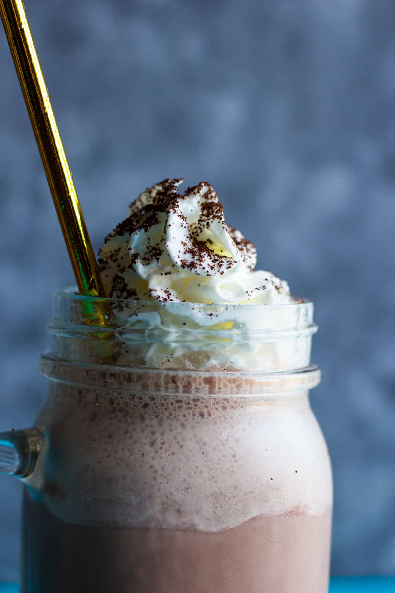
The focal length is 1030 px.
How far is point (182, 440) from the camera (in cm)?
25.3
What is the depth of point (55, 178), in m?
0.265
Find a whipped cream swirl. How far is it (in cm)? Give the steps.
Pixel: (184, 253)
Opposite edges: (109, 234), (285, 281)
Span in the image = √((285 - 109)² + (281 - 234)²) = 182 px
True span ≈ 4.9 cm
Distance from the camera = focal length · true span / span in the image = 1030 · 4.9 / 182 = 27.7 cm
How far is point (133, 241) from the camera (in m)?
0.277
